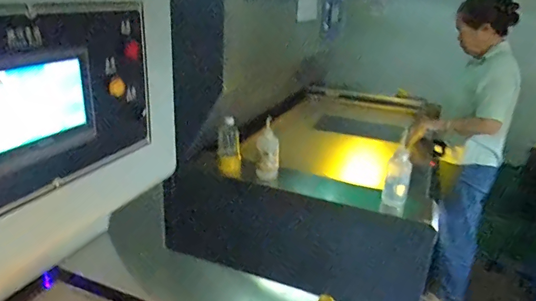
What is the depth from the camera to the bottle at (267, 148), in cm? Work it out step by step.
Edges: (268, 115), (268, 181)
Physical size across the view ≈ 22.2 cm
Size in pixels = 181 - 115 = 66 px
Focal length ≈ 410 px
Depth = focal length · physical size / size in pixels = 410 · 22.2 / 66 = 137.9 cm
